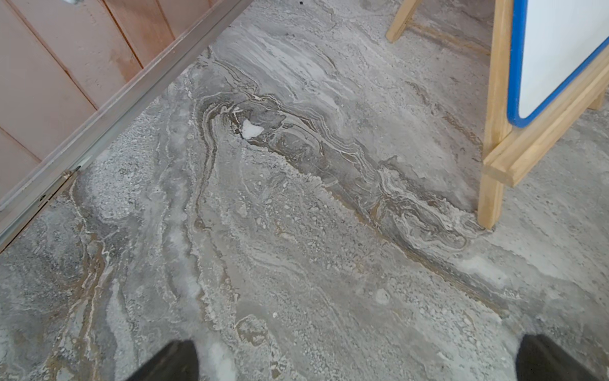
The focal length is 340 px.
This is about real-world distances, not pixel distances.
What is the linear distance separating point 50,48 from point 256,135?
0.647 feet

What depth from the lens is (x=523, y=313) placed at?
0.231 m

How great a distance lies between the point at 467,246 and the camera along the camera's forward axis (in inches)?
10.03

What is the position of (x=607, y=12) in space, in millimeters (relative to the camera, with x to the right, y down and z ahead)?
(219, -120, 205)

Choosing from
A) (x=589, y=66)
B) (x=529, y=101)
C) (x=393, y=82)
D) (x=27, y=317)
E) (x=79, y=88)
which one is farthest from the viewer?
(x=79, y=88)

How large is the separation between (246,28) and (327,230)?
240 millimetres

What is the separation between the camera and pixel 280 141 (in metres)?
0.312

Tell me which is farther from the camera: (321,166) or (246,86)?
(246,86)

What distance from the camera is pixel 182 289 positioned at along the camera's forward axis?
26.5 cm

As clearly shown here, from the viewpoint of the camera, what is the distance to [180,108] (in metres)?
0.338

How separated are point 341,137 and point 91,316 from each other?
218 millimetres

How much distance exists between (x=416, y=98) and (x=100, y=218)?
28.6 centimetres

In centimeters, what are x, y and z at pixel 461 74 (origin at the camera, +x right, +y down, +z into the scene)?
(16.5, -11.4, 32.9)

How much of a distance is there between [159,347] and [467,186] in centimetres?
25.2

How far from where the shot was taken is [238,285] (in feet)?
0.860

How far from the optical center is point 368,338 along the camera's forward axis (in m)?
0.237

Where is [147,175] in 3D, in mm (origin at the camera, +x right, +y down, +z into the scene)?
(-127, -14, 310)

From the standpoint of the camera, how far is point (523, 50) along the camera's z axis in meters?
0.164

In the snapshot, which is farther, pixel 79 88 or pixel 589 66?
pixel 79 88

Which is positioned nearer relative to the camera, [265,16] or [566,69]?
[566,69]

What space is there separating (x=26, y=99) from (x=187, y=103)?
5.21 inches

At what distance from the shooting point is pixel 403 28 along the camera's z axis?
0.336 metres

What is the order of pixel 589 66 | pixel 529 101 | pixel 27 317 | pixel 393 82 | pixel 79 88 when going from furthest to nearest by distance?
1. pixel 79 88
2. pixel 393 82
3. pixel 27 317
4. pixel 589 66
5. pixel 529 101
